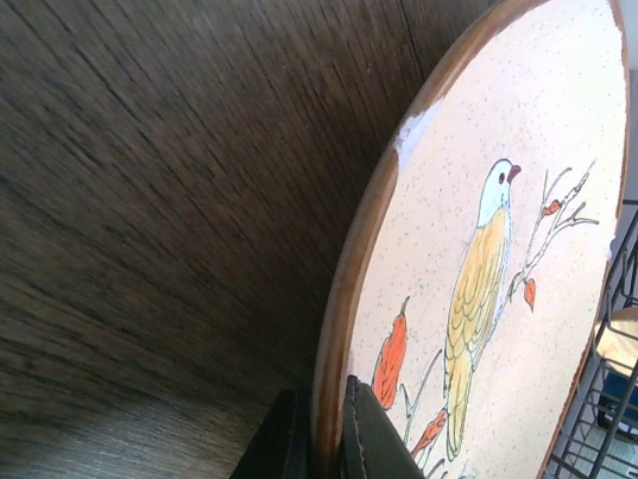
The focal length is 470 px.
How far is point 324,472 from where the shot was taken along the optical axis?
0.230ft

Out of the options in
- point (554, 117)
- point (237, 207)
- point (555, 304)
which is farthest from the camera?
point (555, 304)

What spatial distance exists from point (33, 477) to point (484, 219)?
4.77 inches

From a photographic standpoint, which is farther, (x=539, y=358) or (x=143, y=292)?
(x=539, y=358)

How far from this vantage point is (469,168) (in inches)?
4.78

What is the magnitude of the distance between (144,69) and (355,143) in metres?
0.05

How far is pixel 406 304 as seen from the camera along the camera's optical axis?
117 millimetres

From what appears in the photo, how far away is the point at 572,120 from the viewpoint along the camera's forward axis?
155 millimetres

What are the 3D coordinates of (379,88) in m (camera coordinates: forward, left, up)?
(0.102, -0.013, 0.033)

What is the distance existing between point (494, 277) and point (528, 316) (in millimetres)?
47

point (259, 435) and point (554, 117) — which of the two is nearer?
point (259, 435)

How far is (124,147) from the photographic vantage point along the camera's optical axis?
0.07m

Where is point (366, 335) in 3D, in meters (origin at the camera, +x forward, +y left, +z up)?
(0.104, -0.011, -0.022)

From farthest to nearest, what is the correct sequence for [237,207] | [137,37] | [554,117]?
[554,117] → [237,207] → [137,37]

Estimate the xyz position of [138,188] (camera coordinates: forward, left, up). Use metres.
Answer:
(0.069, 0.027, 0.008)

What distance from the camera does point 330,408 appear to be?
0.07 meters

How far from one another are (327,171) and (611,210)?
0.17m

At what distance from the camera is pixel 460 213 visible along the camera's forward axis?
0.410ft

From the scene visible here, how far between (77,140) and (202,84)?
2.0cm

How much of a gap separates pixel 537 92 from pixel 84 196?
12.2cm

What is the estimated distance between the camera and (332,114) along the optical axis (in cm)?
9.3

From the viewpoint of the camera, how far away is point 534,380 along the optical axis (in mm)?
210

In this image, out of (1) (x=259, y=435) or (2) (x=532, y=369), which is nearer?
(1) (x=259, y=435)
